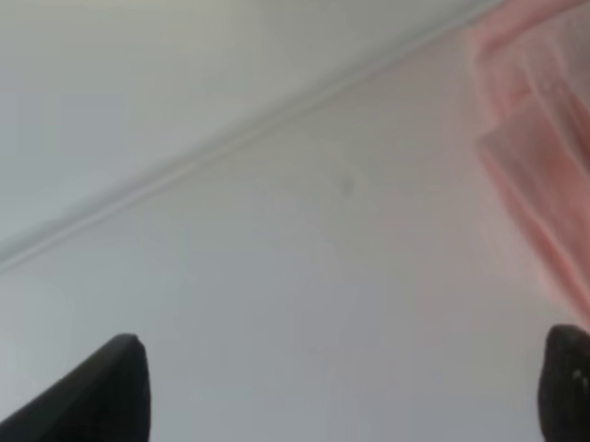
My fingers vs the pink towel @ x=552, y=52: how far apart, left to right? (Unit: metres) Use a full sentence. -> The side-to-side move that centers the gripper on the pink towel @ x=552, y=52 is 0.081 metres right.
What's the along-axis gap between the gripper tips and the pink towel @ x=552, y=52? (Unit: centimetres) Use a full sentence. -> Moving straight along its axis, the tool tip reaches the level of the pink towel @ x=552, y=52 after 12.2 centimetres.
